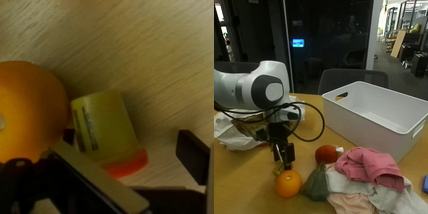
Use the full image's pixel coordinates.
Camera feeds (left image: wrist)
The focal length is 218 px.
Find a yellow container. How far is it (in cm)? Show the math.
Location: (107, 127)
Opposite edges: (86, 95), (122, 177)
Apparent size = sqrt((122 - 86)^2 + (177 - 95)^2) = 90 px
Physical size ≈ 5.6 cm
Distance = focal length * physical size / apparent size = 218 * 5.6 / 90 = 13.6 cm
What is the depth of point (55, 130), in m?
0.142
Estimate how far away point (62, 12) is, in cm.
17.3
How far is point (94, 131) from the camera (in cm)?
13.9
